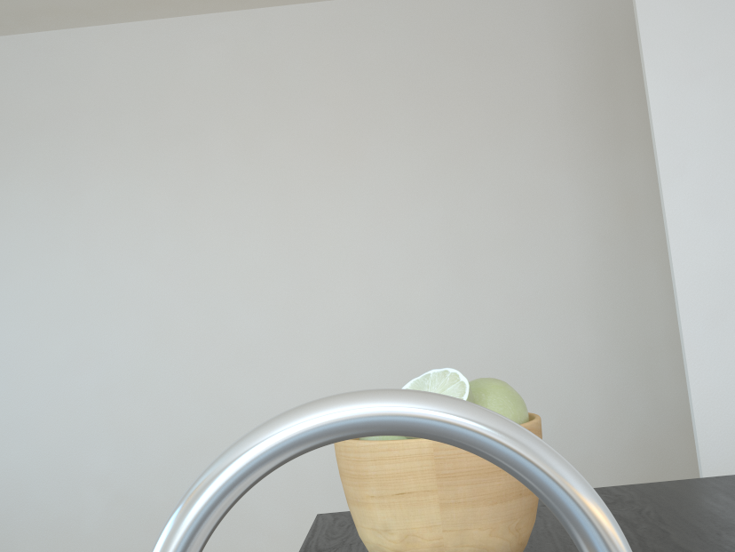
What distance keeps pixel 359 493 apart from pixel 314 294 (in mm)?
2659

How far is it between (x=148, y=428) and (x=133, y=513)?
13.8 inches

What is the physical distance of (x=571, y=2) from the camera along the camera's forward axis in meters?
3.42

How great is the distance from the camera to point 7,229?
3.46 meters

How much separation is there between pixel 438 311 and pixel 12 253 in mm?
1870

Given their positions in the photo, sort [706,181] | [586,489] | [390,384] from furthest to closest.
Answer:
[390,384] > [706,181] > [586,489]

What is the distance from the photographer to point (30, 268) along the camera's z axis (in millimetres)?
3437

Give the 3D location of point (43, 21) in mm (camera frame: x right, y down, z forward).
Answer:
(-1416, -1111, 3423)

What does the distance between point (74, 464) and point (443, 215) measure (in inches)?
74.3

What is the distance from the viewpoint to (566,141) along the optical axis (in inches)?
133

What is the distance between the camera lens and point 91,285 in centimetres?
342

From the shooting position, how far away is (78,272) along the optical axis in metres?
3.43

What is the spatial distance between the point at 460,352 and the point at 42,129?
2.08 meters

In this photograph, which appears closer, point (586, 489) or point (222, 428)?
point (586, 489)

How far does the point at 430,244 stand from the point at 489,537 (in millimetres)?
2702

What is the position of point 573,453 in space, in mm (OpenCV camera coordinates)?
(855, 735, 3270)

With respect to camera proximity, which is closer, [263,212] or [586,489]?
[586,489]

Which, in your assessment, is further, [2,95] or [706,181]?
[2,95]

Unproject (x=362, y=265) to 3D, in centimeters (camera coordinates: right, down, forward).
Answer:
(-2, -5, 337)

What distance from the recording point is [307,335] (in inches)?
132

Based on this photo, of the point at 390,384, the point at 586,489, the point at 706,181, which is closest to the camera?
the point at 586,489

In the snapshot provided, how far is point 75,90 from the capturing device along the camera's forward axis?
3.49m

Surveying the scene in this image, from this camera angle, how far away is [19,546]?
3345 mm
